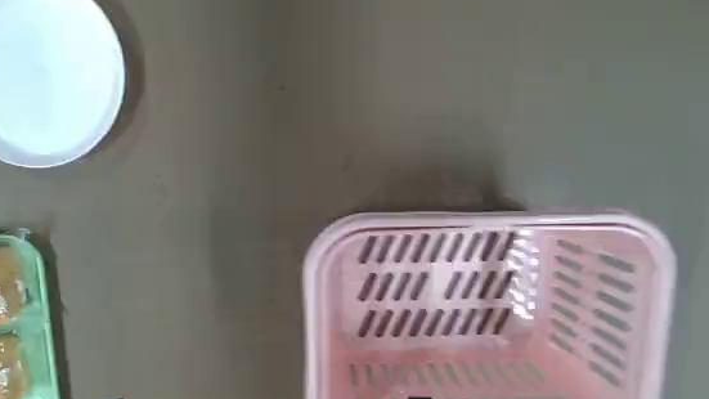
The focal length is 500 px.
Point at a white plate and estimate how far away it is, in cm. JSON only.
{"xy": [30, 66], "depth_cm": 49.0}
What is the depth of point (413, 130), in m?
0.50
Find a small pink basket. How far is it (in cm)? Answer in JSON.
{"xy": [524, 319], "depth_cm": 53.9}
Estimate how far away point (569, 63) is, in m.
0.49
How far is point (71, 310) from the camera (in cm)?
54.0
